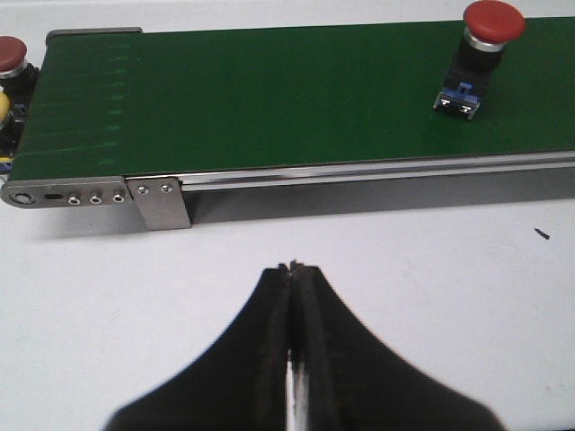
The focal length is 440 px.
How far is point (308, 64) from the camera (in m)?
0.36
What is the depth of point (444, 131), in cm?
32.5
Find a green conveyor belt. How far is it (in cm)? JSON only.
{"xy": [130, 103], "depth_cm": 33.1}
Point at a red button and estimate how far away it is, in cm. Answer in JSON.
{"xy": [494, 21], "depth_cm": 28.0}
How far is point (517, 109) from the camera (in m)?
0.34
